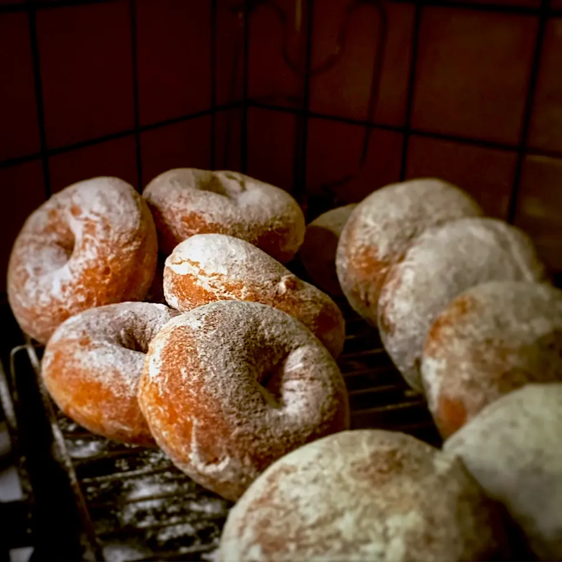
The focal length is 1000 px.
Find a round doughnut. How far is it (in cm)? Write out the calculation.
Pixel: (239, 392)
Edge pixels: (140, 406), (341, 376)
Size in the image = sqrt((341 - 140)**2 + (406 - 376)**2) = 203 px
True size ~ 8.2 cm
Distance from the camera = focal length * true size / size in the image = 1000 * 8.2 / 203 = 40.4 cm
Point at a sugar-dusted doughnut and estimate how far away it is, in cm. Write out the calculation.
Pixel: (246, 281)
Edge pixels: (169, 255), (343, 318)
Size in the image = sqrt((343 - 169)**2 + (318 - 255)**2) = 185 px
True size ~ 8.6 cm
Distance from the camera = focal length * true size / size in the image = 1000 * 8.6 / 185 = 46.5 cm
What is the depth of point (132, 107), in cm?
64.1
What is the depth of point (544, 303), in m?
0.382
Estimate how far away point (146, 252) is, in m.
0.497
